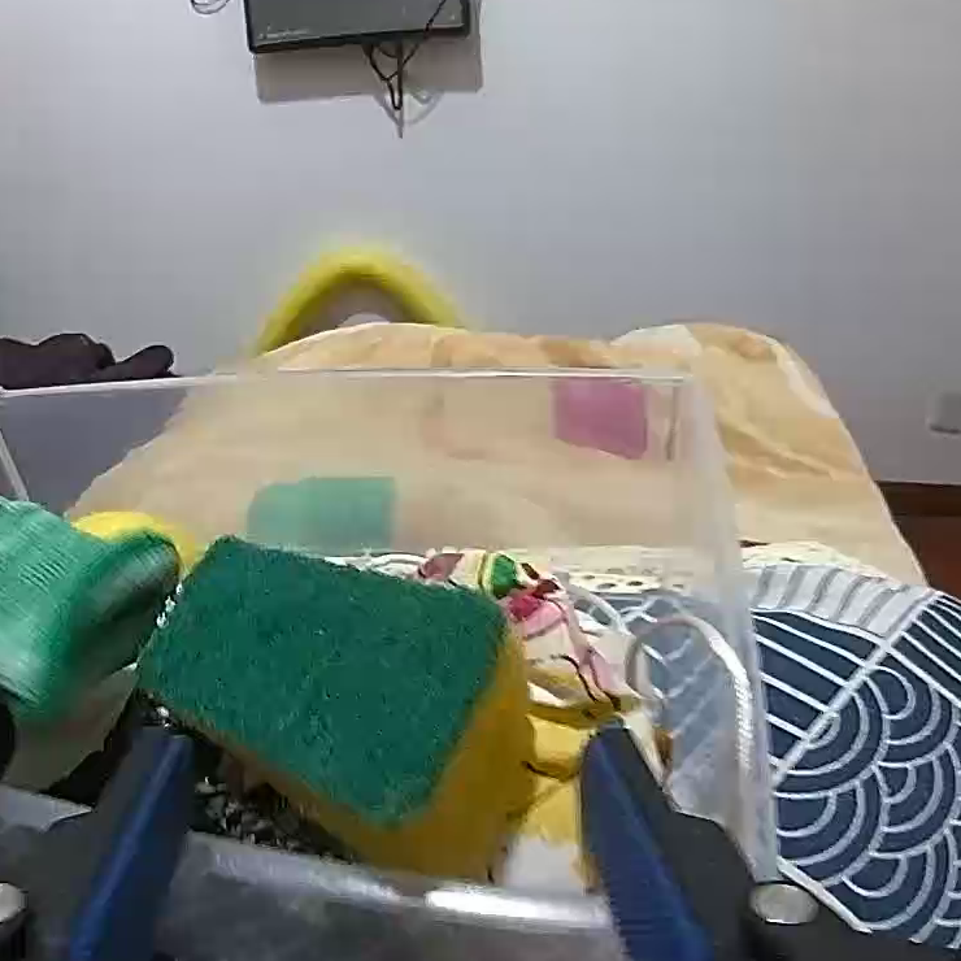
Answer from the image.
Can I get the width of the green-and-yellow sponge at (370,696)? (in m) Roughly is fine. 0.04 m
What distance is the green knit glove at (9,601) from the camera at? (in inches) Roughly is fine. 6 in
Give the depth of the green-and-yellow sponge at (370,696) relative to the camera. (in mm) 115 mm
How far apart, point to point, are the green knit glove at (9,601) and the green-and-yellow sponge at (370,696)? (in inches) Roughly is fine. 3 in
